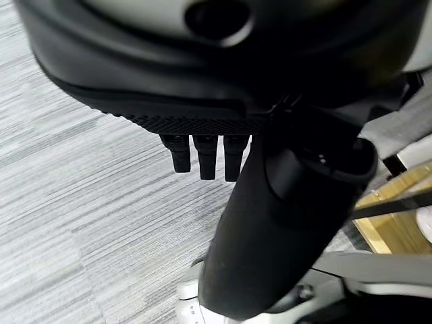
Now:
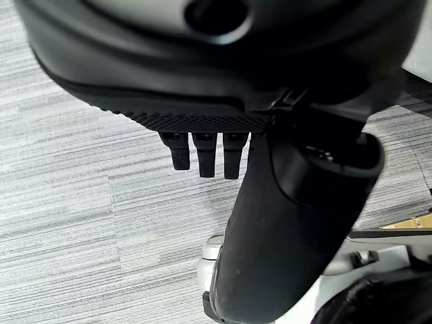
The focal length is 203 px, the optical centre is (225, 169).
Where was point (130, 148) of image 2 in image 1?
[88, 195]
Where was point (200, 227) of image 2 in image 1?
[180, 256]
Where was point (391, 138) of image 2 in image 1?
hidden
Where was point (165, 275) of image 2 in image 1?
[155, 317]
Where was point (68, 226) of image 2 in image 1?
[40, 294]
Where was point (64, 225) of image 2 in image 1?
[35, 295]
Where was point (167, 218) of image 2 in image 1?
[144, 256]
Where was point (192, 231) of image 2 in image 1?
[172, 263]
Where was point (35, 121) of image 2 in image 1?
out of view
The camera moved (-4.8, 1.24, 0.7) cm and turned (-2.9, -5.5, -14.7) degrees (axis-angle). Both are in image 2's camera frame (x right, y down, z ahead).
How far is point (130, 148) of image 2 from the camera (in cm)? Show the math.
Match in image 1: (88, 195)
Lens distortion: small
Corrected for the turn = (88, 195) rotated by (2.9, 5.5, 14.7) degrees = (114, 152)
Shift in x = 114 - 130 = -16 px
Pixels from centre = 114 - 225 = -111 px
Depth = (focal length * move right - pixels from centre * move ahead) / shift = (203 * (-4.8) - (-111) * 0.7) / (-16) = (-974.4 - (-77.7)) / (-16) = -896.7 / (-16) = 56.0 cm
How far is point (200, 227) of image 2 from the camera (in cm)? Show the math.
Match in image 1: (180, 256)
Lens distortion: small
Corrected for the turn = (180, 256) rotated by (2.9, 5.5, 14.7) degrees = (182, 231)
Shift in x = 182 - 200 = -18 px
Pixels from centre = 182 - 225 = -43 px
Depth = (focal length * move right - pixels from centre * move ahead) / shift = (203 * (-4.8) - (-43) * 0.7) / (-18) = (-974.4 - (-30.1)) / (-18) = -944.3 / (-18) = 52.5 cm
